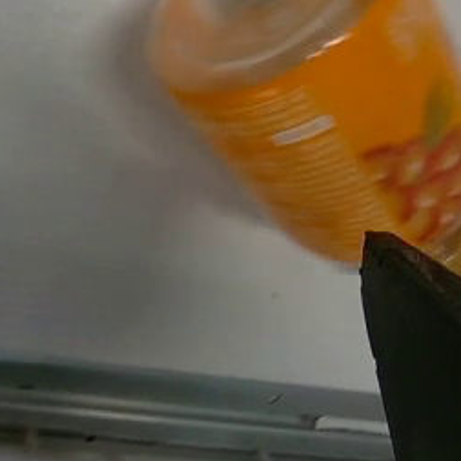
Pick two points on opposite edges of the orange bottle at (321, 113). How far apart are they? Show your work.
True size ≈ 5.5 cm
Edges: (223, 155), (456, 57)
Size in the image = √((456 − 223)² + (155 − 57)²) = 253 px
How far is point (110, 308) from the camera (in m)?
0.24
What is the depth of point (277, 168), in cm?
15.8
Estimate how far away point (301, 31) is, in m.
0.14
